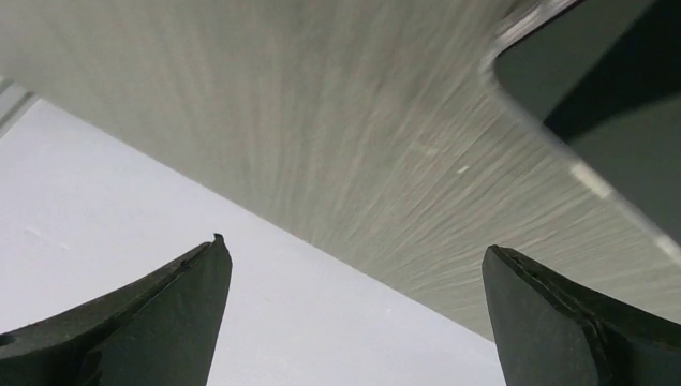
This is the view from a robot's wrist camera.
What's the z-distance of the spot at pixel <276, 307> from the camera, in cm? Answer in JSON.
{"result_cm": 45.2}
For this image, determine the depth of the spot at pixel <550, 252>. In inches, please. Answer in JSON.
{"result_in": 8.0}
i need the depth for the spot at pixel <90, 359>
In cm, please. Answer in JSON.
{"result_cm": 7.3}
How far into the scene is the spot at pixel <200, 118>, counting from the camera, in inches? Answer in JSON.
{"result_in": 10.8}
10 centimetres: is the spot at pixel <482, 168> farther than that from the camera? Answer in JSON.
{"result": true}
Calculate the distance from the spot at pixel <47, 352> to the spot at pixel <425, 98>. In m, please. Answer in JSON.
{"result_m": 0.123}
